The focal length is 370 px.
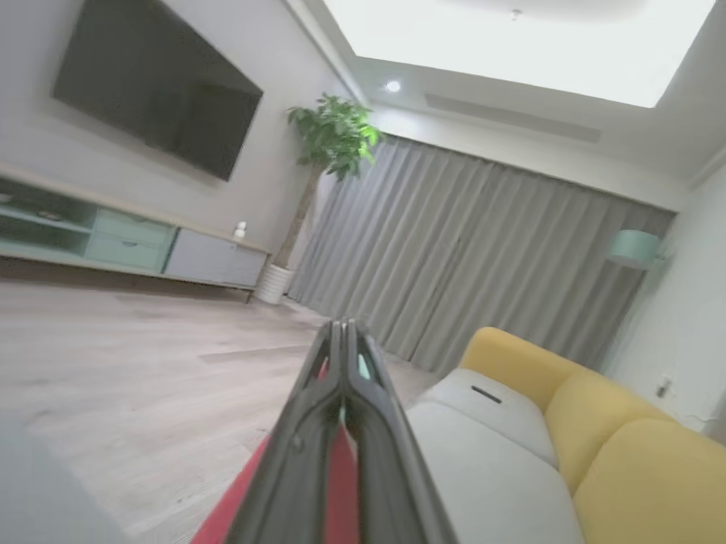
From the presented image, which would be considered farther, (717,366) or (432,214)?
(432,214)

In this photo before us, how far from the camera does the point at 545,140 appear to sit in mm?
3477

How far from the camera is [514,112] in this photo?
330.0 centimetres

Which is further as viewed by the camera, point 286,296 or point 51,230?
point 286,296

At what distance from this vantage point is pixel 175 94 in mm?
2185

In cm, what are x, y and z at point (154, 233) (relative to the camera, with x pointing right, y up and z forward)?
(-122.0, 22.5, 212.5)

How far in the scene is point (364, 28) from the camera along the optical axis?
274.9 cm

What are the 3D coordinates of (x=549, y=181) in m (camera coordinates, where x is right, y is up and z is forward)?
(1.656, 0.800, 3.481)

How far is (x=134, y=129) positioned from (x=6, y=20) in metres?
0.681

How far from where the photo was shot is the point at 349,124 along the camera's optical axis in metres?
3.356

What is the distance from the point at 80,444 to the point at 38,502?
0.704 m

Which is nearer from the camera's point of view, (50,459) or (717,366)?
(50,459)

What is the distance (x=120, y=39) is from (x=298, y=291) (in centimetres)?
278.2

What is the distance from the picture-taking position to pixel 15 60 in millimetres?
1555

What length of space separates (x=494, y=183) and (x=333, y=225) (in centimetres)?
168.0

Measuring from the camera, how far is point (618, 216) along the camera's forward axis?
3255 mm

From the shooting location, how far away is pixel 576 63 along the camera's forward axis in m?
2.208

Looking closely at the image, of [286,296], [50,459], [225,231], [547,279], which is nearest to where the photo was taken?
[50,459]

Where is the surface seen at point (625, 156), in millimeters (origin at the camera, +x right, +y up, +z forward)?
(2126, 931, 3179)

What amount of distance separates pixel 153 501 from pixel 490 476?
33.62 inches

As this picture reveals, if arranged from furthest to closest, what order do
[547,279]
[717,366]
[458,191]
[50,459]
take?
[458,191], [547,279], [717,366], [50,459]

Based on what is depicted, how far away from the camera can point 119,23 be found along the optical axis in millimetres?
1800

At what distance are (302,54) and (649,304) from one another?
10.513 ft
